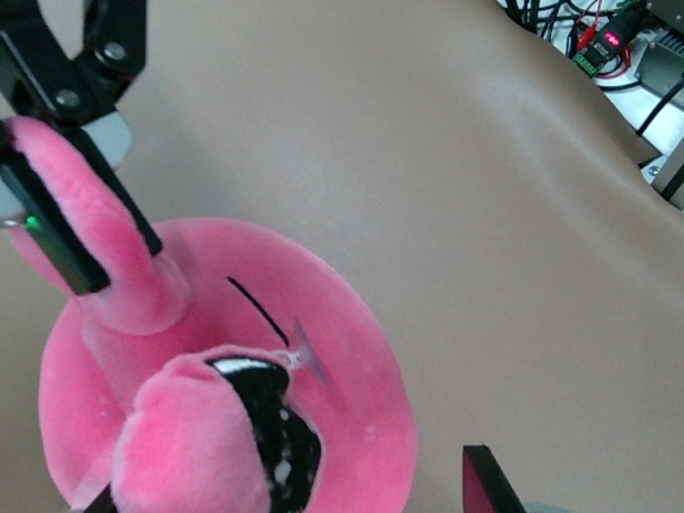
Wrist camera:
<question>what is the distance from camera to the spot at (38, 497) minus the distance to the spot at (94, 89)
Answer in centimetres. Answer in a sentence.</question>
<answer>The depth gap between the spot at (94, 89) and the farther spot at (38, 497) is 36.6 cm.</answer>
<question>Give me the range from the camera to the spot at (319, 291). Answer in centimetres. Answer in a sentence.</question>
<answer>The camera is separated from the spot at (319, 291) by 21.0 cm.</answer>
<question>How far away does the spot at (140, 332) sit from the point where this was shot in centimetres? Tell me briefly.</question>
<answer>The depth of the spot at (140, 332) is 17.7 cm.</answer>
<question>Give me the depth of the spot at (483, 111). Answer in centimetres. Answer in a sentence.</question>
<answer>The distance from the camera to the spot at (483, 111) is 59.2 cm.</answer>
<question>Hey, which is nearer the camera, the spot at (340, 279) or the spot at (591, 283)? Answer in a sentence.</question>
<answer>Between the spot at (591, 283) and the spot at (340, 279), the nearer to the camera turns out to be the spot at (340, 279).</answer>
